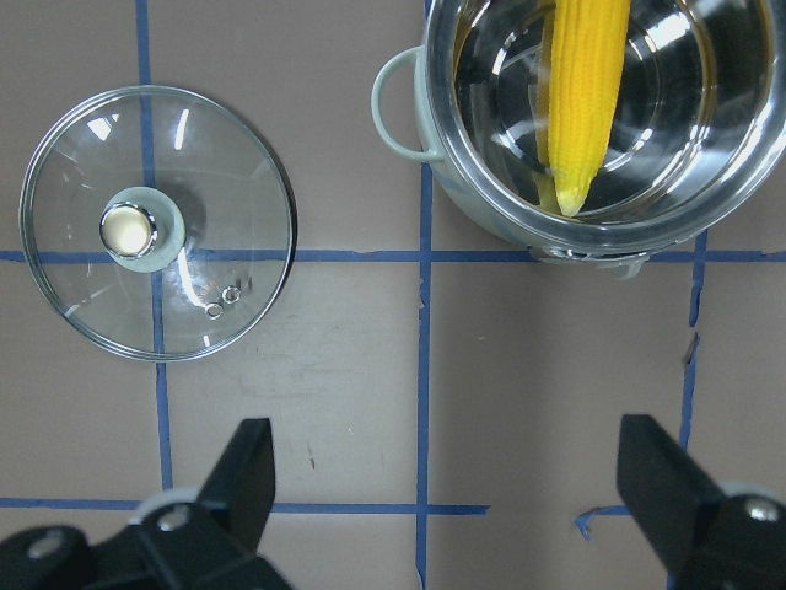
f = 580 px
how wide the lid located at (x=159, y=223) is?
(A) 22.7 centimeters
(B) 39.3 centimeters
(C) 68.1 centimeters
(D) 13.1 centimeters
A
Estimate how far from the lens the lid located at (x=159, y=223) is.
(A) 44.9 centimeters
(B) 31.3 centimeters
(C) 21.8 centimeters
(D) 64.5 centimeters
A
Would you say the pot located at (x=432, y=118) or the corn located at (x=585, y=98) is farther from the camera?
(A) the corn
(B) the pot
A
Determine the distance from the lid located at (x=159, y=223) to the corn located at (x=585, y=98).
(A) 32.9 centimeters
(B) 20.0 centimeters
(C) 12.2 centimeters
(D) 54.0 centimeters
A
